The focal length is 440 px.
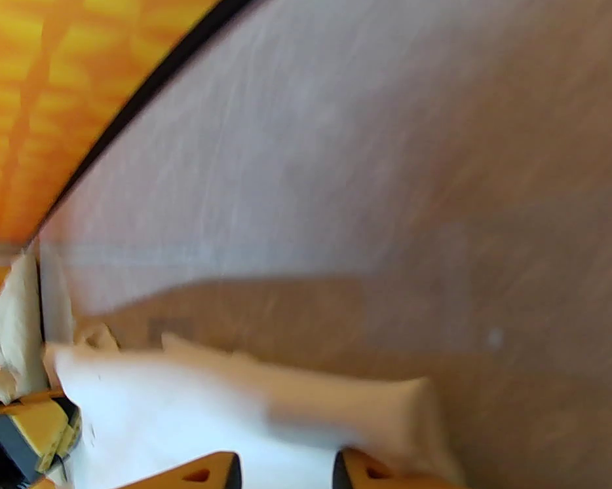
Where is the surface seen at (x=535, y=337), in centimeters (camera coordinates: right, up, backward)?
(4.3, -1.7, -7.1)

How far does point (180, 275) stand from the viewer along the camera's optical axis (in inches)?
6.62

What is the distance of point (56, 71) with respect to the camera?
19.7 centimetres

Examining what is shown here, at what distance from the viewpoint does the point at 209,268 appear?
15.2 cm

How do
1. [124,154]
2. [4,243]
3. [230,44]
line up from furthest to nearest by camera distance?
1. [4,243]
2. [124,154]
3. [230,44]

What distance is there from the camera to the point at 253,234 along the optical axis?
5.23 inches

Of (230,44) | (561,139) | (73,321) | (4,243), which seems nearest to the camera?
(561,139)

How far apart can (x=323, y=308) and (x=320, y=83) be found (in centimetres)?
5.9

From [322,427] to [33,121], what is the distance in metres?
0.276

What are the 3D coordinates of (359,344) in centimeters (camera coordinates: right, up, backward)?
(1.3, -2.4, -10.2)

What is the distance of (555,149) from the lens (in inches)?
2.69

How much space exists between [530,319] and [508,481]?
0.034m

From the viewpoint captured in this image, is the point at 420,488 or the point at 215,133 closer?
the point at 420,488

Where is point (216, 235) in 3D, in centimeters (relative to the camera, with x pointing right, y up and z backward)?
(-3.0, 0.3, -14.9)

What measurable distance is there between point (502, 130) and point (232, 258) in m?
0.093

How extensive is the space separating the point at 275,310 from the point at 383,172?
0.052 m

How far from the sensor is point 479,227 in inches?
3.18

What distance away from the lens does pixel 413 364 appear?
3.60 inches

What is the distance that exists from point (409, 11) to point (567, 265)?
66mm

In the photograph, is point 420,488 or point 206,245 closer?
point 420,488

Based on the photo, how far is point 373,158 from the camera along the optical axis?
0.327 ft

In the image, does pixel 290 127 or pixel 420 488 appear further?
pixel 290 127

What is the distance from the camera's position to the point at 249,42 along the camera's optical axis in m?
0.134
